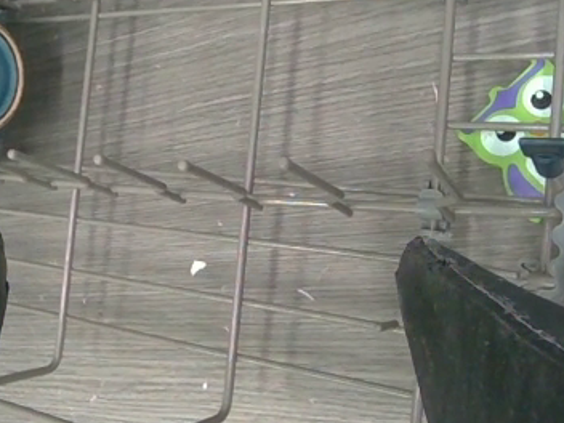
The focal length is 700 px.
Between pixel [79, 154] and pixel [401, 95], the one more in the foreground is pixel [401, 95].
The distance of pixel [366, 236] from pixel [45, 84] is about 237 mm.
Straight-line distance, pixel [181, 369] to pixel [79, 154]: 135 mm.
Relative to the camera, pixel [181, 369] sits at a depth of 383 mm.
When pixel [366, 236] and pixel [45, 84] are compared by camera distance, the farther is pixel [45, 84].
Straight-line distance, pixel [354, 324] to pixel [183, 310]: 98 mm.
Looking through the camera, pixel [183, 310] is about 384 mm away.
